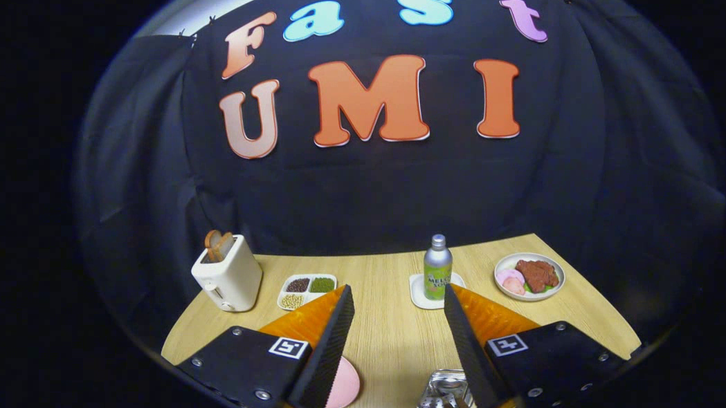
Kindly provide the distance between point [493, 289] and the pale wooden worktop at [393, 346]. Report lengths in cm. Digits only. 29.6
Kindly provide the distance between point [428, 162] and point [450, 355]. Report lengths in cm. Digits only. 59.9
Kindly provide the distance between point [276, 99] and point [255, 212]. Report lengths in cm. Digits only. 52.9
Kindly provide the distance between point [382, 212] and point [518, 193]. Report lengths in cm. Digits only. 48.7
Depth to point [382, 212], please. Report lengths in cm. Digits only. 78.1
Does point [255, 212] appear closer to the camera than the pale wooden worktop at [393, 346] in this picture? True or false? False.
